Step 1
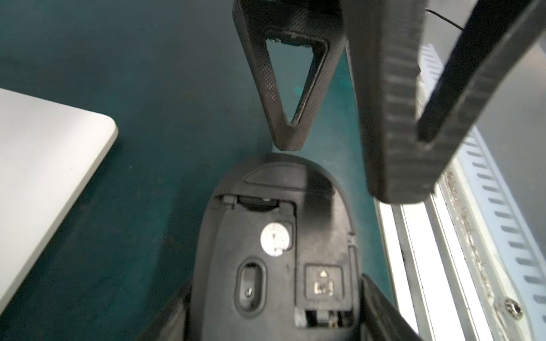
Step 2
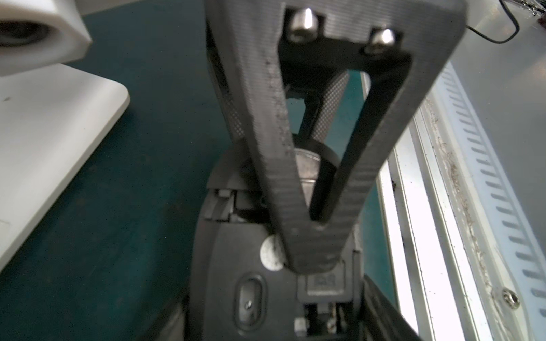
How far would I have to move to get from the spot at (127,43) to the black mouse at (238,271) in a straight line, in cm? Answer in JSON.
{"value_cm": 18.3}

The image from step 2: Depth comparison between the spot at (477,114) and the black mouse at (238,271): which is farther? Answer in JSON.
{"value": "spot at (477,114)"}

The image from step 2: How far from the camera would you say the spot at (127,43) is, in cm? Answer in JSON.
{"value_cm": 17.0}

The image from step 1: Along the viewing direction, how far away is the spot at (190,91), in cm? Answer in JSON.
{"value_cm": 17.7}

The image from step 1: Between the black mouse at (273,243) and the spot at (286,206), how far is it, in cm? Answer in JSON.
{"value_cm": 1.2}

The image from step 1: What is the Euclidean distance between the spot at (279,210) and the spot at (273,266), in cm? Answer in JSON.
{"value_cm": 1.7}

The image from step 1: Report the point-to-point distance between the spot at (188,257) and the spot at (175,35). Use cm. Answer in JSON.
{"value_cm": 18.4}

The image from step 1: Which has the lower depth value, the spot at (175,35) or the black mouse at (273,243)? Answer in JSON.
{"value": "black mouse at (273,243)"}

